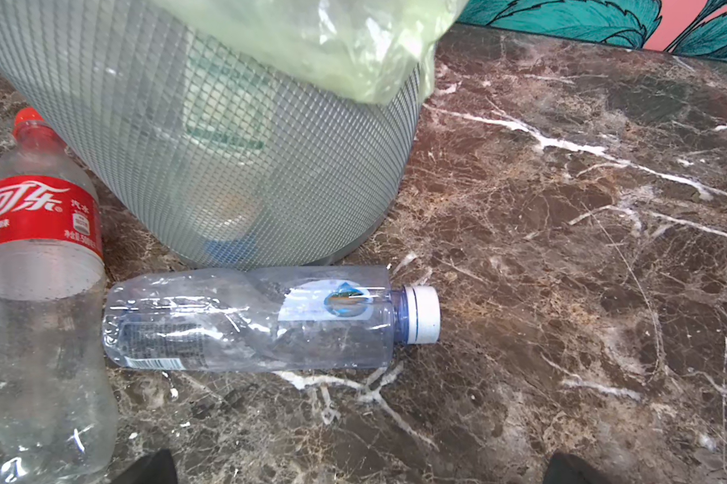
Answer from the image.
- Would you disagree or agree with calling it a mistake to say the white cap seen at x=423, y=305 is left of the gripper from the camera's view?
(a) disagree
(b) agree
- b
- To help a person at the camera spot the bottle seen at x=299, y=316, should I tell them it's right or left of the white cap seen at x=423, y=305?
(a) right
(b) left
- b
